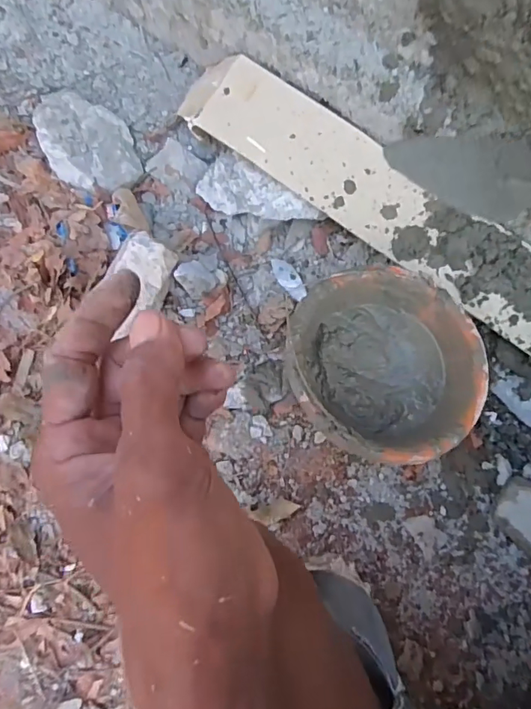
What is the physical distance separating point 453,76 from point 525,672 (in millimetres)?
789

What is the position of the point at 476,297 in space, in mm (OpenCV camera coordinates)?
(324, -87, 720)

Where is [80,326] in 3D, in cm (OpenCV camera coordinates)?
(-8.0, -1.2, 20.4)

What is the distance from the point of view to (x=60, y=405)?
0.192 meters

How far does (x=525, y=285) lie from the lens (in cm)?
69.5

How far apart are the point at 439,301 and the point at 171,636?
0.580 metres

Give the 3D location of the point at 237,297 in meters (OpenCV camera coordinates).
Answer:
(-0.050, -0.102, 0.838)

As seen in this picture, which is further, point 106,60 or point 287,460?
point 106,60

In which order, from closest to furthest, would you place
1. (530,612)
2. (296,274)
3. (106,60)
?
1. (530,612)
2. (296,274)
3. (106,60)

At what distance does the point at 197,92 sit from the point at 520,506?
84.9cm

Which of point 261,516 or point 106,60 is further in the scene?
point 106,60

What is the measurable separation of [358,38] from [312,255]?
1.078 ft

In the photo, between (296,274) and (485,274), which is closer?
(485,274)

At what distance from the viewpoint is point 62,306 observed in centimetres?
80.9

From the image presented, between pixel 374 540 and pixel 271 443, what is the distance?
0.665ft

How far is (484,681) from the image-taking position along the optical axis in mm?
614

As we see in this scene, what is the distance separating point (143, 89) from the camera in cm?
94.8

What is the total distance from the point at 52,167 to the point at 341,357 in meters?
0.651

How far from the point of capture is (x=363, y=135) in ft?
2.412

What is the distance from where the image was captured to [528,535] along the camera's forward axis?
665 mm

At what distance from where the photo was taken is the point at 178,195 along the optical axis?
89.4 cm

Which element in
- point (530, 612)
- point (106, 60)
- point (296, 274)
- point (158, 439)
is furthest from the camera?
point (106, 60)

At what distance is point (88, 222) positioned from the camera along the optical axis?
854 mm
